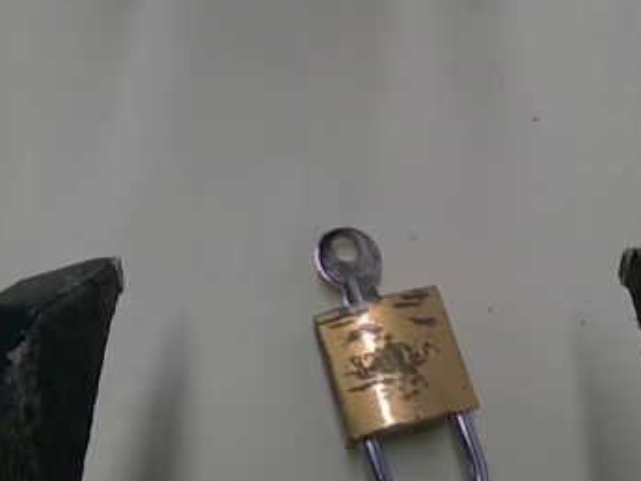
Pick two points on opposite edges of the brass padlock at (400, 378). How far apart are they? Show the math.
True size: about 2.3 cm
Opposite edges: (335, 400), (461, 358)
Size in pixels = sqrt((461 - 335)^2 + (400 - 358)^2) = 133 px
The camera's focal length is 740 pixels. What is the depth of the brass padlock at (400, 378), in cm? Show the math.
Distance = focal length * true size / size in pixels = 740 * 2.3 / 133 = 12.8 cm
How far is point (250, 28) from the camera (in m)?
0.172
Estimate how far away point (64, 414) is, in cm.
8.1
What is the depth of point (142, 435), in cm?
12.9
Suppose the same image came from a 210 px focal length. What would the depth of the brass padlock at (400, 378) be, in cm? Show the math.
Distance = focal length * true size / size in pixels = 210 * 2.3 / 133 = 3.6 cm
